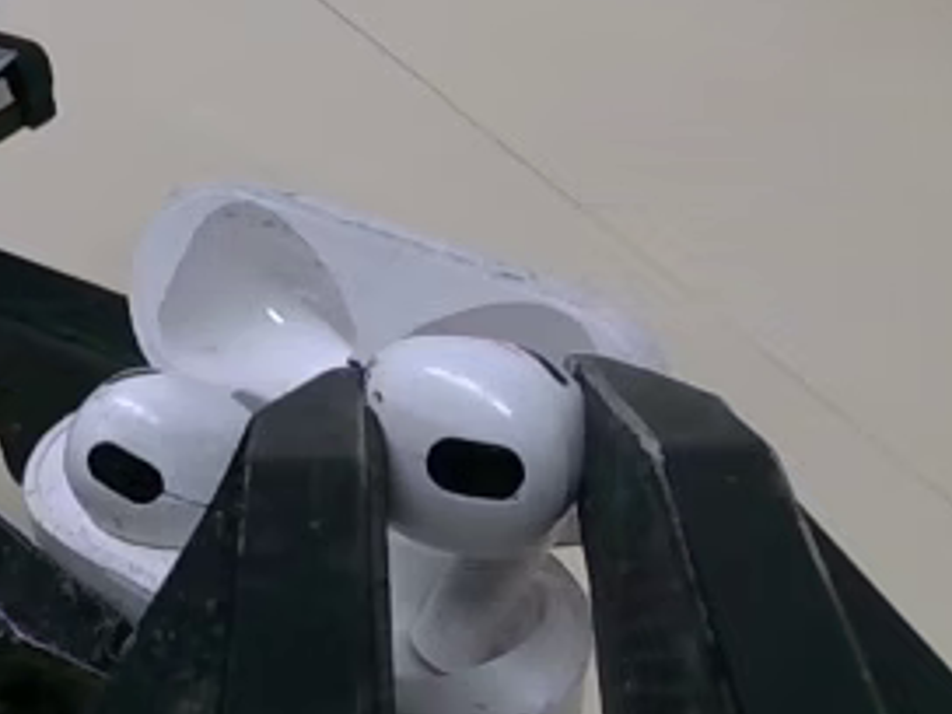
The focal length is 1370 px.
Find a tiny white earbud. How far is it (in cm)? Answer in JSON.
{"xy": [152, 442], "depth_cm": 11.6}
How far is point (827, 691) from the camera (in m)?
0.065
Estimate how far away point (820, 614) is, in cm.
6.9
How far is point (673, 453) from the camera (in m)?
0.080
